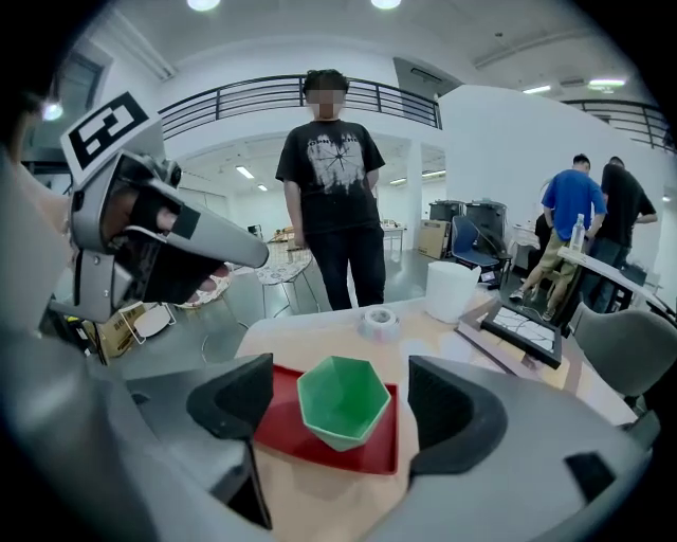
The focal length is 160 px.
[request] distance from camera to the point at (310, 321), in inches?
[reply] Approx. 12.7 inches
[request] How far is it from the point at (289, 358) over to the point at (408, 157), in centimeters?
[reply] Approx. 366.3 centimeters
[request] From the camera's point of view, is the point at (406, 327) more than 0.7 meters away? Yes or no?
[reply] No
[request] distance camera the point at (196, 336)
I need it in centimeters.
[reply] Approx. 120.9 centimeters
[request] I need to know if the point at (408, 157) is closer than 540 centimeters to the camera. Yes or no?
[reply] Yes
